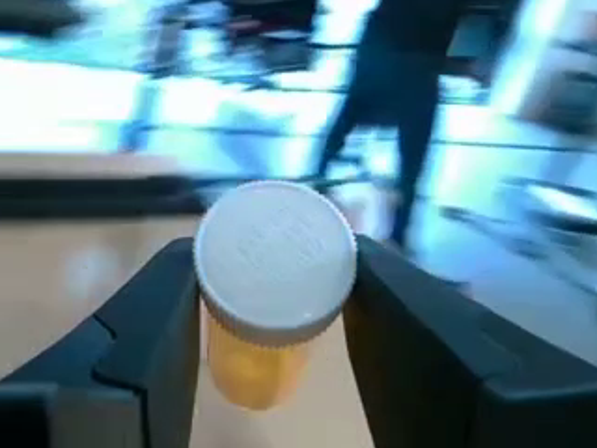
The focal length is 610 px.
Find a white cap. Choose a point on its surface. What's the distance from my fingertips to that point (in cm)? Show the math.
Where the fingertips would meet: at (279, 262), depth ≈ 10.9 cm
White cap: at (275, 241), depth ≈ 9.5 cm
Forward = object depth - fingertip depth = 9.5 - 10.9 = -1.4 cm
Right of the fingertips ≈ -0.2 cm
Down from the fingertips ≈ -0.5 cm
Straight-line distance = sqrt(forward^2 + right^2 + down^2) = sqrt((-1.4)^2 + (-0.2)^2 + (-0.5)^2) = 1.5 cm
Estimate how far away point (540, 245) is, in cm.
297.9
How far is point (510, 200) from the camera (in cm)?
338.6
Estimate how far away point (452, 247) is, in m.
2.73
